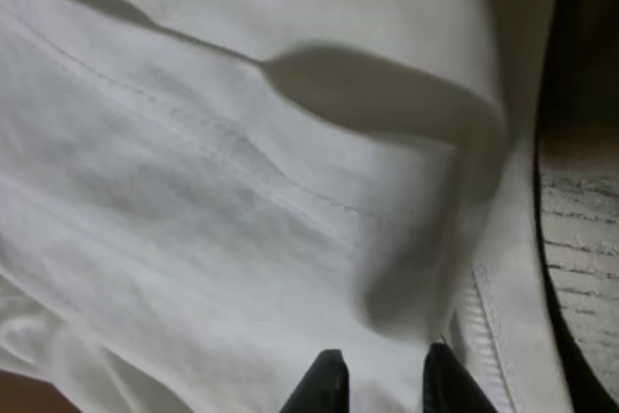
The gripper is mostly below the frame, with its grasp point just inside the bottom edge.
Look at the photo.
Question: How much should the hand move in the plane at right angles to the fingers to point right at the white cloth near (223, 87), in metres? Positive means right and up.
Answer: (-0.036, +0.037)

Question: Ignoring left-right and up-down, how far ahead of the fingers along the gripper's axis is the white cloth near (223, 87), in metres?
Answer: 0.054

